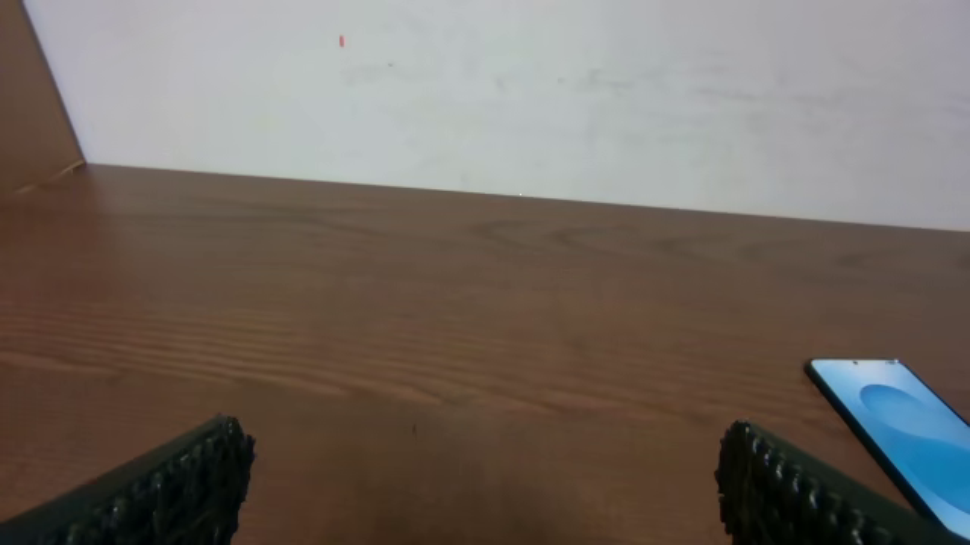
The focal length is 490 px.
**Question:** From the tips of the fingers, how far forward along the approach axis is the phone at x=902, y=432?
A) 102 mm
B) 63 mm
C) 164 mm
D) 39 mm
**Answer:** C) 164 mm

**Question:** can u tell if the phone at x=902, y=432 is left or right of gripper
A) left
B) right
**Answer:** B) right

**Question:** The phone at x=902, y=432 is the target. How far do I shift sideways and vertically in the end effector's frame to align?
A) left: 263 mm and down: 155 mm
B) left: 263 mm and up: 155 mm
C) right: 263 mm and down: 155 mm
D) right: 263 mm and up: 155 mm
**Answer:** C) right: 263 mm and down: 155 mm

